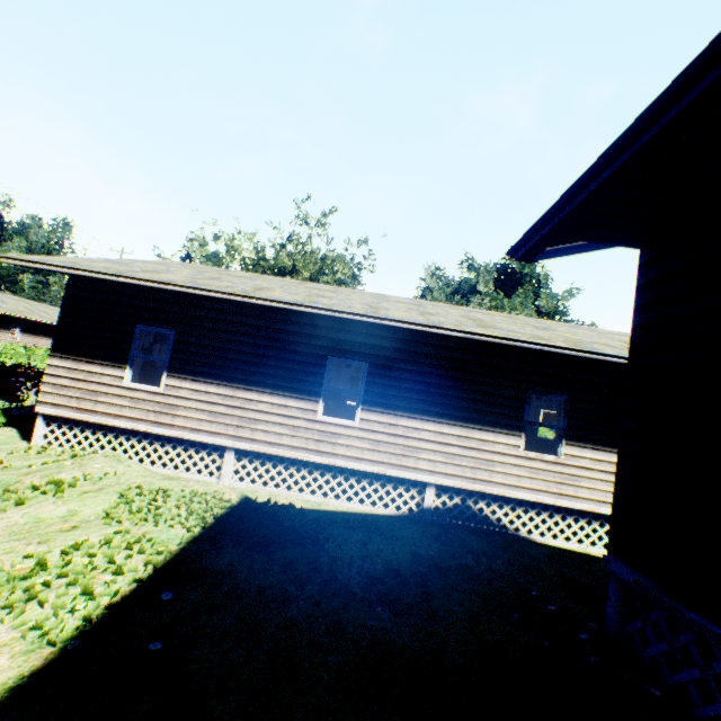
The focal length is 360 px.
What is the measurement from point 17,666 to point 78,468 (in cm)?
458

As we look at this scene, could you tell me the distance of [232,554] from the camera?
160 inches

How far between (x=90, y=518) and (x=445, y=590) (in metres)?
4.26

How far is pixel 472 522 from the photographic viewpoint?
8.73 meters

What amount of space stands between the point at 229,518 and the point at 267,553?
98 cm

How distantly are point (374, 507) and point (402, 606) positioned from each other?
17.5 feet

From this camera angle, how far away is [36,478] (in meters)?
5.38

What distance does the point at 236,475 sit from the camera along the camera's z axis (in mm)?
8984

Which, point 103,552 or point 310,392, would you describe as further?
point 310,392

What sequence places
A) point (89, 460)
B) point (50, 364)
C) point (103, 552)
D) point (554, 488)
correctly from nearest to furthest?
1. point (103, 552)
2. point (89, 460)
3. point (554, 488)
4. point (50, 364)

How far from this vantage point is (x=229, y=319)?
9.23m

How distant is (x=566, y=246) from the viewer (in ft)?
15.3

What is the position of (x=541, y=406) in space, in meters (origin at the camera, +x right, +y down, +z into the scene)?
(9.36, 2.36, 18.66)

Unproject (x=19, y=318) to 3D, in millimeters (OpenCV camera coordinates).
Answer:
(-34386, -4263, 36375)

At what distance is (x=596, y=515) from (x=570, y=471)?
122 cm

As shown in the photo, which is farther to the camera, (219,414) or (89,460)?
(219,414)

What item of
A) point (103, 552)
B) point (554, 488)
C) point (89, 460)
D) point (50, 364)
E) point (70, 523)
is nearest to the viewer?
point (103, 552)

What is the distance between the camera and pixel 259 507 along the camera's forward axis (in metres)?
5.33

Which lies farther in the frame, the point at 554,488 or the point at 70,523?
the point at 554,488

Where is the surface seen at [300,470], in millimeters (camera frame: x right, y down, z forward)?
(-1933, 3523, 11562)

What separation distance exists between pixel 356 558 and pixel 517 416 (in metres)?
5.96

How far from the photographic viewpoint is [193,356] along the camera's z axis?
30.1 feet

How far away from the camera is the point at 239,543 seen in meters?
4.29
